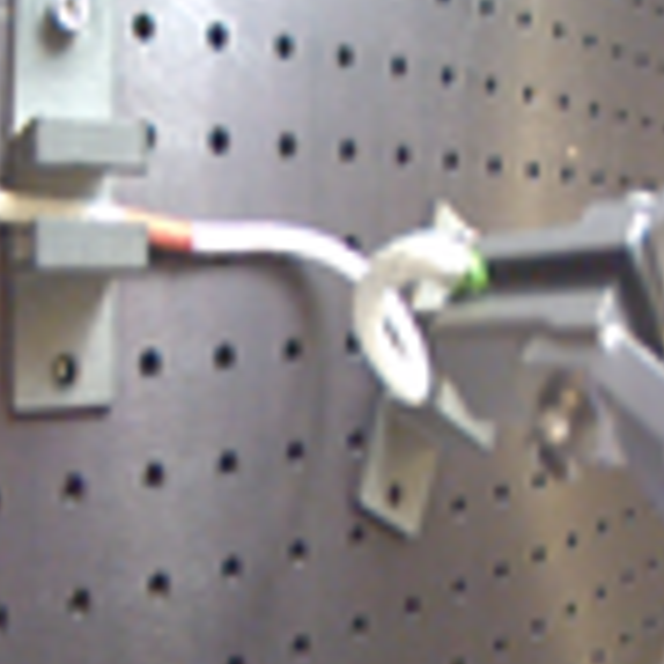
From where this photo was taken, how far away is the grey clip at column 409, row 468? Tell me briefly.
It's 27.5 centimetres away.
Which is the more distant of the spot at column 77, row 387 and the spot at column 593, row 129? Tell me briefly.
It's the spot at column 593, row 129.
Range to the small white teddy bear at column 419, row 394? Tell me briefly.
I can't answer that: there isn't a small white teddy bear in the photo.
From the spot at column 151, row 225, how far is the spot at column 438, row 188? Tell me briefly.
Somewhere around 12.0 centimetres.
